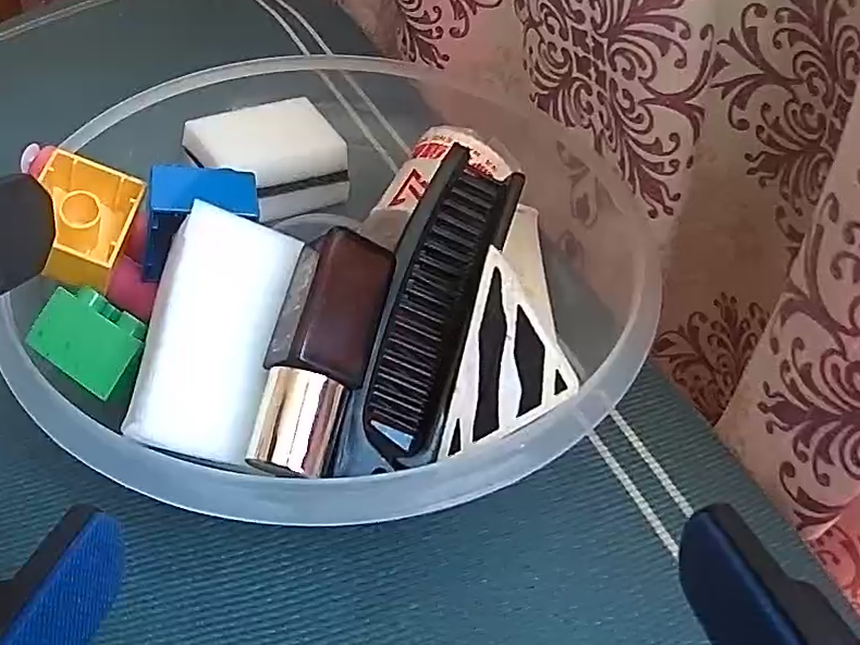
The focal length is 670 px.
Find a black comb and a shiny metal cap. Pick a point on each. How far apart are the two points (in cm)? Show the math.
Black comb: at (464, 215), depth ≈ 18.6 cm
Shiny metal cap: at (301, 411), depth ≈ 15.3 cm
Gap across the image ≈ 6.5 cm
Depth gap = 18.6 - 15.3 = 3.3 cm
Total distance = √(gap across the image² + depth gap²) = √(6.5² + 3.3²) = 7.3 cm
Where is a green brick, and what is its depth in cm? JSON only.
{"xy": [95, 343], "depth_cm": 16.9}
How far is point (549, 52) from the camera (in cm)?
25.2
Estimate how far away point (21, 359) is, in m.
0.16
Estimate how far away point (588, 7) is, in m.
0.21
